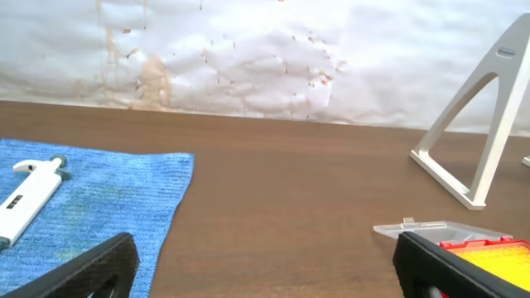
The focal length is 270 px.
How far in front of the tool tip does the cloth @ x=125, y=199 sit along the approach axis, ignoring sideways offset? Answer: Roughly 0.198 metres ahead of the tips.
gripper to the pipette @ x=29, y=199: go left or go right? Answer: Going by the photo, left.
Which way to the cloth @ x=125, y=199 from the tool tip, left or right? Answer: Left, I think.
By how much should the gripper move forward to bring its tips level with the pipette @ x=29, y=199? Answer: Roughly 0.158 metres.
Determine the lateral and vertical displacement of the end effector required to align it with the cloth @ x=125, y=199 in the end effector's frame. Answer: The gripper should go 0.186 metres left and 0.136 metres down.
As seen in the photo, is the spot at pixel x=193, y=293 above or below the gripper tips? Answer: In the photo, the spot at pixel x=193, y=293 is below the gripper tips.
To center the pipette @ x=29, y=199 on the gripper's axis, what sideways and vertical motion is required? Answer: You'd move 0.273 metres left and 0.111 metres down.
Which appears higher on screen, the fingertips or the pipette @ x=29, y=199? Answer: In the photo, the pipette @ x=29, y=199 appears higher than the fingertips.
